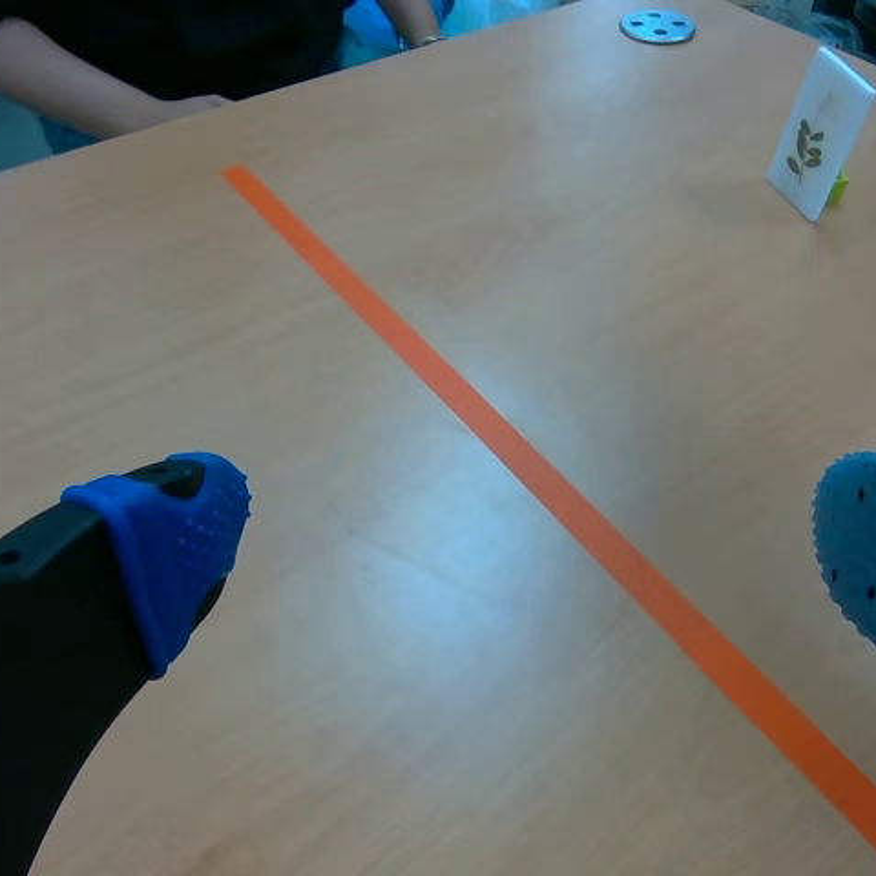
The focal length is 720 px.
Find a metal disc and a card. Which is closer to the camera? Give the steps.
Metal disc: at (648, 26), depth ~ 67.9 cm
Card: at (831, 108), depth ~ 47.6 cm
Comparison: 47.6 < 67.9
Answer: card
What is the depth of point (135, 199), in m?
0.494
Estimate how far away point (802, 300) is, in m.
0.454
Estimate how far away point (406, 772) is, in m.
0.278
